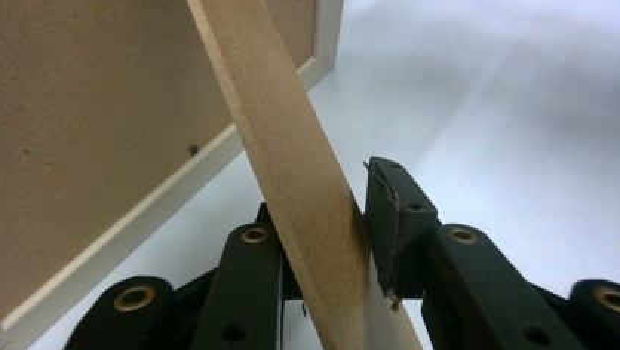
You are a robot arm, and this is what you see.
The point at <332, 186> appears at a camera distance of 9.1 cm.
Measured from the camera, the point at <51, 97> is 10.5 cm away.
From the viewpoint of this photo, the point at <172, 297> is 6.1 cm away.
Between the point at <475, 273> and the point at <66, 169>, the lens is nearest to the point at <475, 273>.
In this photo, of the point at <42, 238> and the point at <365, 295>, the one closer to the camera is the point at <365, 295>.
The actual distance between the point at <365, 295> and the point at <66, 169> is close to 11.7 cm.
